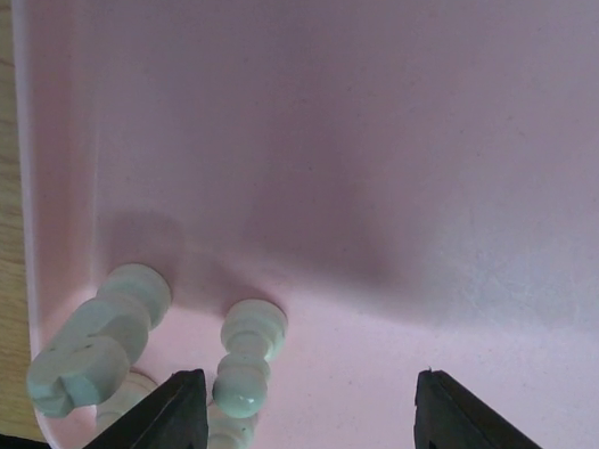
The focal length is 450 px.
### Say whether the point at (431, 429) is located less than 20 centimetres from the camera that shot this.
Yes.

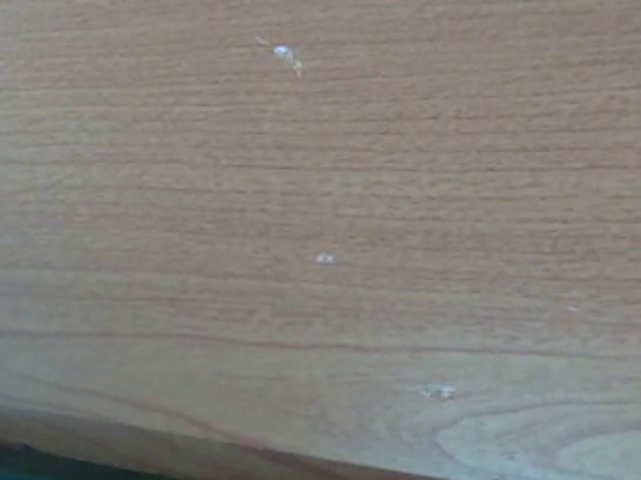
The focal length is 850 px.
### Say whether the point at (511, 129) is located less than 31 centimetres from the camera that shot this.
Yes.

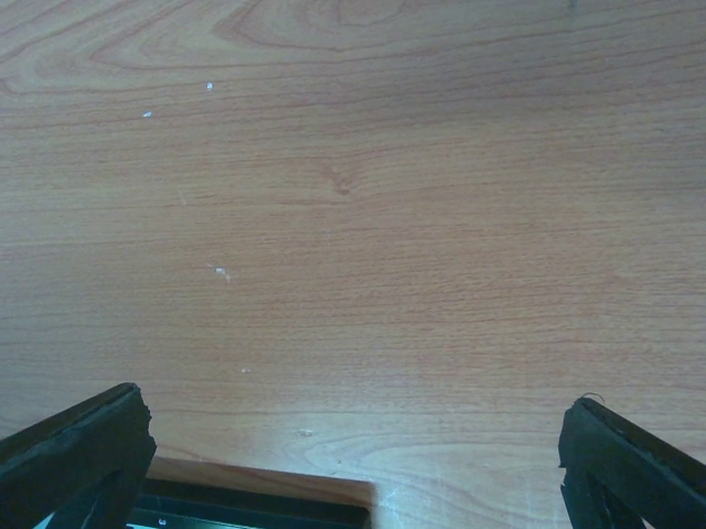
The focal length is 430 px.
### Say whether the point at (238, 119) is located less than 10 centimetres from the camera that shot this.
No.

